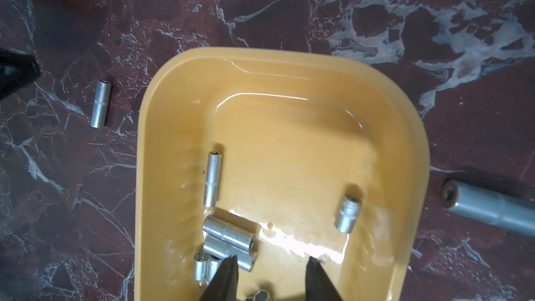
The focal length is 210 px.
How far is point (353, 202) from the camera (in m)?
0.157
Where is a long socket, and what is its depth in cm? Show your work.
Location: (496, 211)
Edge pixels: (490, 224), (500, 192)
Size in the image = √((500 - 490)² + (224 - 192)²) = 34 px
True size ≈ 2.0 cm
Depth = focal length × true size / size in the image = 210 × 2.0 / 34 = 12.4 cm
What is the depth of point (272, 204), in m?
0.187
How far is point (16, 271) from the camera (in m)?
0.323
